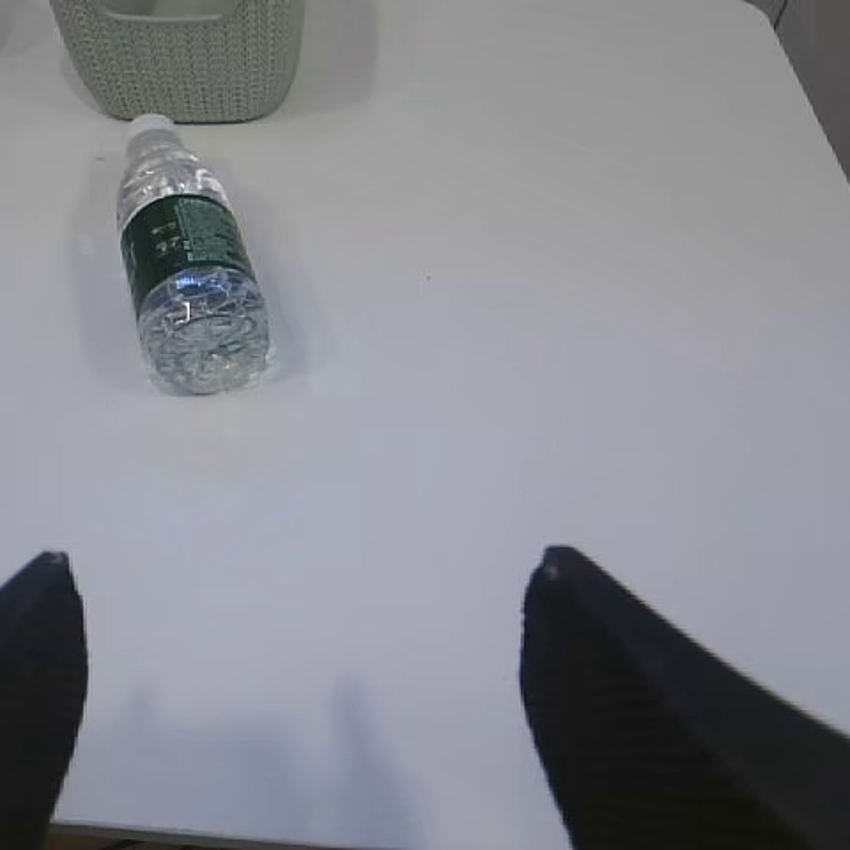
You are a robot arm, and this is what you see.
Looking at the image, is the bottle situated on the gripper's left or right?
Left, judging by the image.
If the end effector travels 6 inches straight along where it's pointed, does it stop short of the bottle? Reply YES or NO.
YES.
